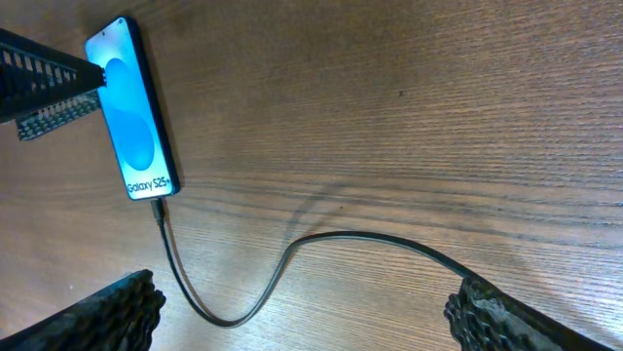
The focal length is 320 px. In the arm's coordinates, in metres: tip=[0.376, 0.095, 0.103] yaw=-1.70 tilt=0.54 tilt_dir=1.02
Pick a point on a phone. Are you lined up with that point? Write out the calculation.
Phone: at (113, 47)
Going straight down, the gripper lands at: (399, 197)
Error right in the picture ≈ -0.259 m
Error up in the picture ≈ 0.105 m
Picture right, in the arm's axes = (cos(yaw), sin(yaw)) = (cos(-1.70), sin(-1.70)) = (-0.129, -0.992)
Picture up, in the arm's axes = (-sin(yaw), cos(yaw)) = (0.992, -0.129)
Move = error right · picture right + error up · picture up = -0.259 · (-0.129, -0.992) + 0.105 · (0.992, -0.129) = (0.138, 0.243) m
Target = tip + move = (0.376, 0.095) + (0.138, 0.243) = (0.514, 0.338) m
Distance to move = √(0.138² + 0.243²) = 0.279 m
Lined up (within 0.02 m)? 0.279 ≥ 0.02, so no
